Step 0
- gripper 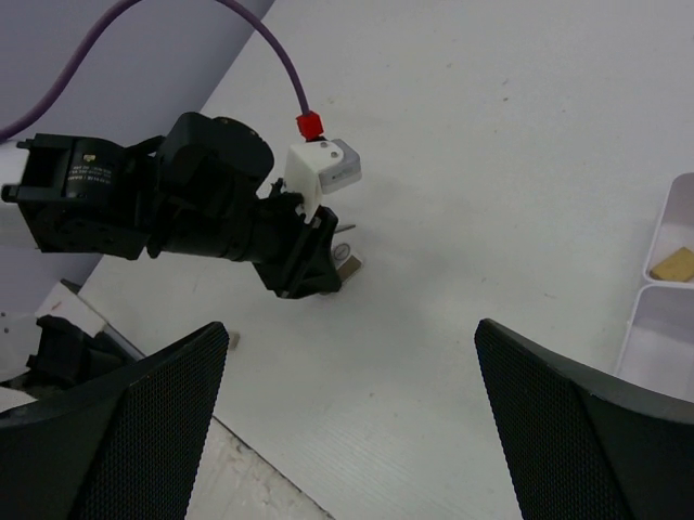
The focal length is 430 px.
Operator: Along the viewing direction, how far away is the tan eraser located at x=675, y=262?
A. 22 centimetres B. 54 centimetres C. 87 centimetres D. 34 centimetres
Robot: D
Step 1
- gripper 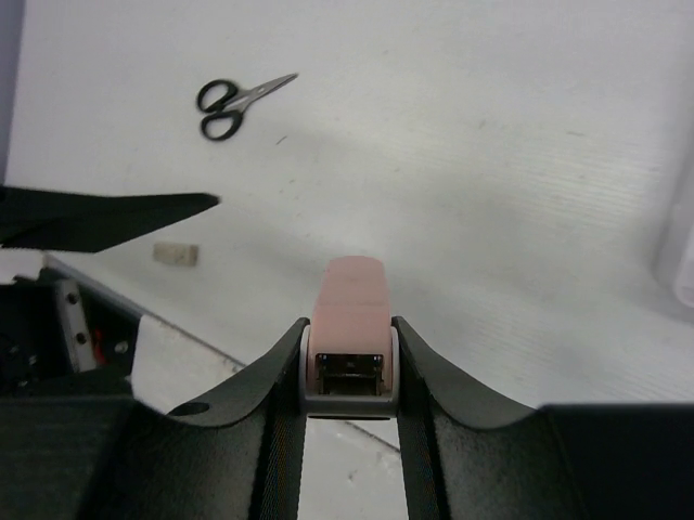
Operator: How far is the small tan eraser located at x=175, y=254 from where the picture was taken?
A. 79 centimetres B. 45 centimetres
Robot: B
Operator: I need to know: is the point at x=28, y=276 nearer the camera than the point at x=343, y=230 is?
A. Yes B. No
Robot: B
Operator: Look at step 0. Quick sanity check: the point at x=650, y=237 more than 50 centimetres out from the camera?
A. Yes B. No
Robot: B
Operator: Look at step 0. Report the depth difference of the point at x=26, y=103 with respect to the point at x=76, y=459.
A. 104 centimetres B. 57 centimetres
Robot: B
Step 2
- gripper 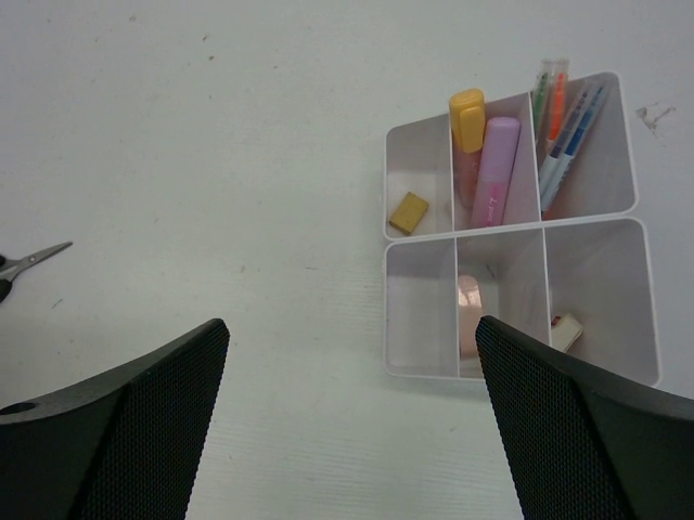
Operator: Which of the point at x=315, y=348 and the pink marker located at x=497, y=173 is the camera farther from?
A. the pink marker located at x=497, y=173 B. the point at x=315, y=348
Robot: B
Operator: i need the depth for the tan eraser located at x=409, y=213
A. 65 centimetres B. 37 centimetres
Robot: B
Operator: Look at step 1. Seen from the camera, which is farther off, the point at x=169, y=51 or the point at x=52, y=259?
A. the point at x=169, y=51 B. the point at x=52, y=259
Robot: B
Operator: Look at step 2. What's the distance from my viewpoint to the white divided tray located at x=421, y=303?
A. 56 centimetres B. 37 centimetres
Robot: B
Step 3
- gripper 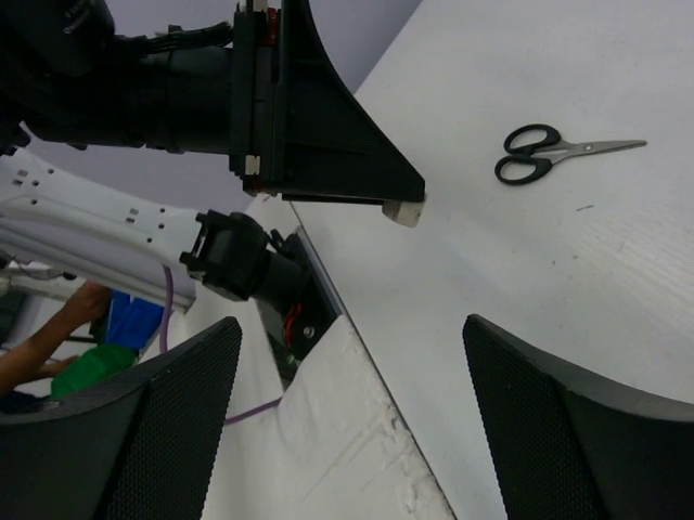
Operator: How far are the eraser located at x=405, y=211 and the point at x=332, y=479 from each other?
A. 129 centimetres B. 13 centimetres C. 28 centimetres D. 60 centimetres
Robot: C
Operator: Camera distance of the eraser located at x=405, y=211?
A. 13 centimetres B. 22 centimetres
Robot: B
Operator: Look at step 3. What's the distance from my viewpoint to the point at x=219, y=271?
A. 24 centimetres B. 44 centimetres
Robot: B
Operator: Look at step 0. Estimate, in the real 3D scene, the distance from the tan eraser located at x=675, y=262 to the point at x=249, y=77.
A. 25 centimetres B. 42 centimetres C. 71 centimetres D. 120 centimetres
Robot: C
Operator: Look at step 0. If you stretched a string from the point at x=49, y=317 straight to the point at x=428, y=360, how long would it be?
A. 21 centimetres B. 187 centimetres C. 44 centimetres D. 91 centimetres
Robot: C
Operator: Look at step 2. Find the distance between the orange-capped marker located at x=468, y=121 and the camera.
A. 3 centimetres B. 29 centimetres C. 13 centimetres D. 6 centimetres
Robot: B
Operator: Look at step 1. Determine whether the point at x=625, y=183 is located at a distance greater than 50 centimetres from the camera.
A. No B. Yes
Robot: A
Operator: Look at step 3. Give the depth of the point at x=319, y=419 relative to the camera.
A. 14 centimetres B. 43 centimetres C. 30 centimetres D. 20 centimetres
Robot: B
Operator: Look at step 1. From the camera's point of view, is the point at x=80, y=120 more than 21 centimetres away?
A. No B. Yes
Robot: B
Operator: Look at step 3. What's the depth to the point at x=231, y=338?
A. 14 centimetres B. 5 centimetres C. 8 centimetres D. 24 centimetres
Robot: A
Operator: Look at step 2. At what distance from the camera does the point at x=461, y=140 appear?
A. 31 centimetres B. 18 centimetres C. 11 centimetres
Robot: A
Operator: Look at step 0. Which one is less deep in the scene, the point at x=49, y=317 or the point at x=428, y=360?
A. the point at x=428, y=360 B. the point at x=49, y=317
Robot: A
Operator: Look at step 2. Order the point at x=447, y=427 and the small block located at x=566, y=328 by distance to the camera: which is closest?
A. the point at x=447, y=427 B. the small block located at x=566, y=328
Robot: B
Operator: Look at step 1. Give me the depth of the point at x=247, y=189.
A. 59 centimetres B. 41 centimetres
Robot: B
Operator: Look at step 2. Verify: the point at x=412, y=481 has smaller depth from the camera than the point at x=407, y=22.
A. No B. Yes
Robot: B
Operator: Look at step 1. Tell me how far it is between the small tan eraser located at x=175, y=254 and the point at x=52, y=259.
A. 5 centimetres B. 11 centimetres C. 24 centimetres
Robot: C
